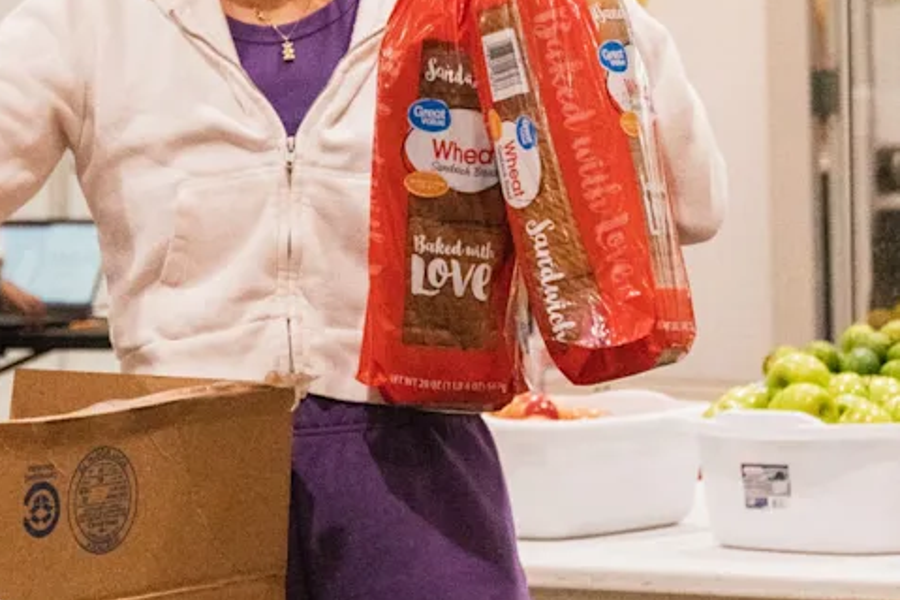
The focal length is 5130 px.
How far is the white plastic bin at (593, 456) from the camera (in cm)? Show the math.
Edge pixels: (500, 462), (698, 462)
Physical size ≈ 23.1 cm
Size in the image = 698 - 500 = 198 px
Depth = focal length × physical size / size in the image = 5130 × 23.1 / 198 = 598.5 cm
